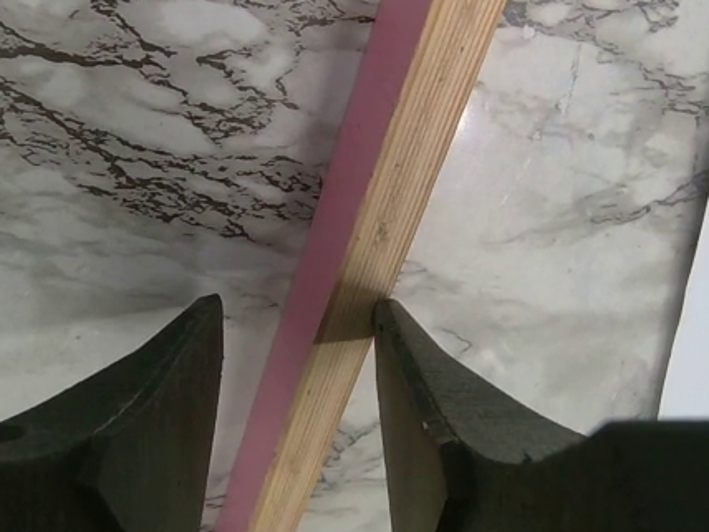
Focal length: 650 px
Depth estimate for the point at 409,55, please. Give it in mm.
121 mm.
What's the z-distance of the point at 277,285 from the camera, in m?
0.162 m.
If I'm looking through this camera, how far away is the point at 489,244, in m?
0.180 m.
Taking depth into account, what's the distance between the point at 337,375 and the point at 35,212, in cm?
7.7 cm.
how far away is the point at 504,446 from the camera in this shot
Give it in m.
0.070 m.
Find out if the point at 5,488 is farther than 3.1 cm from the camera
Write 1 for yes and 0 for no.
1
